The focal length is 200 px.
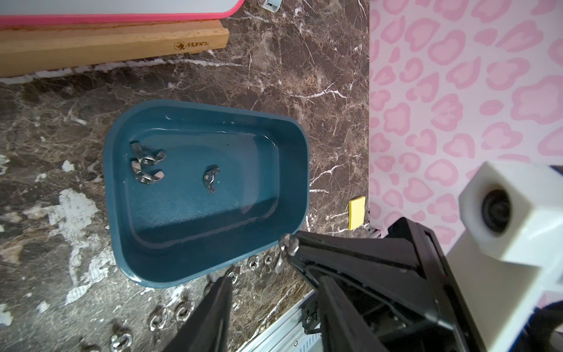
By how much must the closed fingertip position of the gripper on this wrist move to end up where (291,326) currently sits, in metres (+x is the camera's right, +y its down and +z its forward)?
(0.034, 0.244, 0.316)

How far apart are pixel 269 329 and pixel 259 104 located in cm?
38.3

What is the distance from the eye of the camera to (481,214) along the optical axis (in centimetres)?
9.6

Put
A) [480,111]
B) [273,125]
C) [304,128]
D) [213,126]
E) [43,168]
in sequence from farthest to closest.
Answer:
[480,111] > [304,128] > [273,125] > [213,126] > [43,168]

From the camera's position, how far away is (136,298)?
0.744ft

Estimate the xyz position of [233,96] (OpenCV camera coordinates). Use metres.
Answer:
(-0.061, -0.108, 0.289)

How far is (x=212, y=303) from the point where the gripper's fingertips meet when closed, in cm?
3.2

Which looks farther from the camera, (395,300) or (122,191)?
(122,191)

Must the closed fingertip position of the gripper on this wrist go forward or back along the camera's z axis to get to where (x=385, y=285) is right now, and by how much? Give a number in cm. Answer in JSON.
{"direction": "forward", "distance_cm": 1.7}

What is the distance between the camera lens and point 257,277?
0.343 m

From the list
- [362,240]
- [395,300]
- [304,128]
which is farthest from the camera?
[304,128]

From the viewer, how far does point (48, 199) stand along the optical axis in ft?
0.580

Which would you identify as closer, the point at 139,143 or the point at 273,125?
the point at 139,143

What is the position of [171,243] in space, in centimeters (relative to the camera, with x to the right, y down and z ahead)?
(-12.7, 7.8, 24.1)

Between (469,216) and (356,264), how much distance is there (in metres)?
0.062

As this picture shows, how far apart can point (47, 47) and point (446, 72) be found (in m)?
0.729

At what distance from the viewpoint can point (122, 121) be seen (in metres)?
0.155

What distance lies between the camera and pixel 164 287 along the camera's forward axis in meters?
0.183

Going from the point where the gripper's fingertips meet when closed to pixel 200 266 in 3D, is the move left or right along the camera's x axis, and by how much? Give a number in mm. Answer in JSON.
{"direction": "left", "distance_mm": 81}

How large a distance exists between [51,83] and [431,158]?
29.81 inches

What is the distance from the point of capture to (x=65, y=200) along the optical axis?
184 millimetres

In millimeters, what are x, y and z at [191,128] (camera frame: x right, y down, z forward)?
(-105, -55, 248)

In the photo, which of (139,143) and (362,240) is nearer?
(362,240)

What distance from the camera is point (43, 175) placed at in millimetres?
174

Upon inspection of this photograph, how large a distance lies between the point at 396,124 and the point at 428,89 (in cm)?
11.1

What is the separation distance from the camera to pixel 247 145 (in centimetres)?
30.6

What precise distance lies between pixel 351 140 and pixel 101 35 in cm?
49.9
